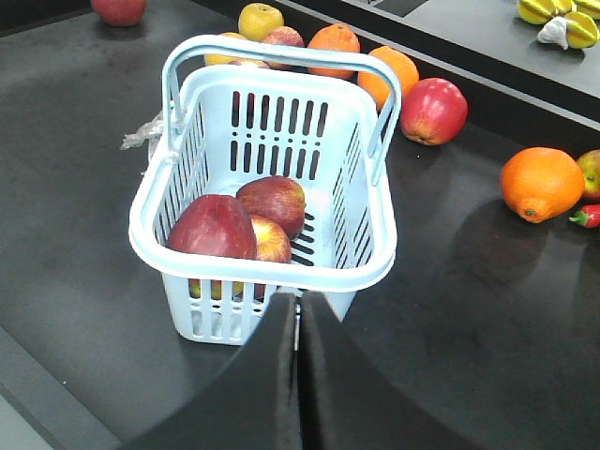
Between point <468, 301> and point <402, 409>, the lens is nearest to point <402, 409>.
The camera depth at point <517, 367> is 45 cm.
The z-distance from the camera to point <547, 61> is 97 cm.
The camera's distance to point <571, 271> comes out to 56 cm.
From the lens, point <504, 60> is about 79 cm away.
Looking through the camera, point <95, 147> is about 60 cm away.
